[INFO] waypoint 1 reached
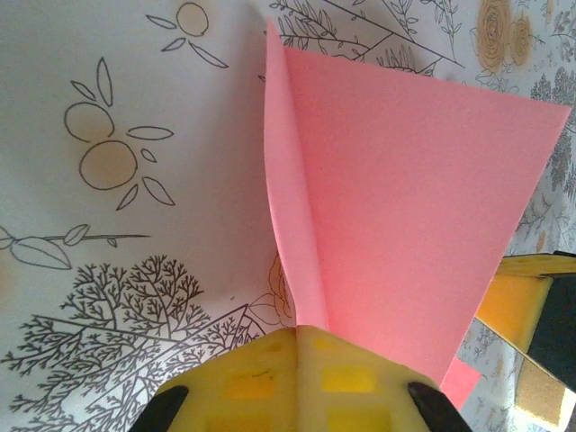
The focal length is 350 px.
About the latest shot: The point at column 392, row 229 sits 11.5 centimetres from the camera.
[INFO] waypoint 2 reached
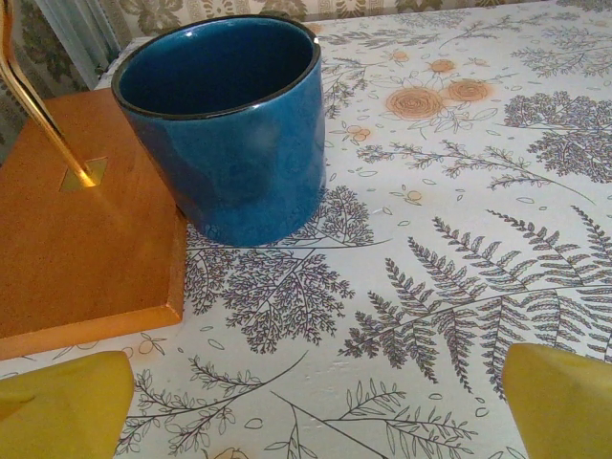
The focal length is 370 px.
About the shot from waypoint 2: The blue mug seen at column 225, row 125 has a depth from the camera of 13.5 centimetres.
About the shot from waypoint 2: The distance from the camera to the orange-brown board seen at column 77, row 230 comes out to 20.0 centimetres.
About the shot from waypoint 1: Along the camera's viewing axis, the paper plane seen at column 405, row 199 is 11.2 centimetres out.
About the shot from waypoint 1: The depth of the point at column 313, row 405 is 5.7 centimetres.
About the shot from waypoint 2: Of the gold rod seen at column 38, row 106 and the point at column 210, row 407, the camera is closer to the point at column 210, row 407.
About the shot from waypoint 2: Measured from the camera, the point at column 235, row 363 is 16.2 centimetres away.
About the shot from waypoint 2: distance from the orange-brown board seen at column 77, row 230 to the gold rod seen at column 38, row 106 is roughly 6.7 centimetres
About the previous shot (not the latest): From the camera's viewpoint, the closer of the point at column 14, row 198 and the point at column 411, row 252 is the point at column 14, row 198.
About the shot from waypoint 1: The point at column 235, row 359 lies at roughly 7.4 centimetres from the camera.
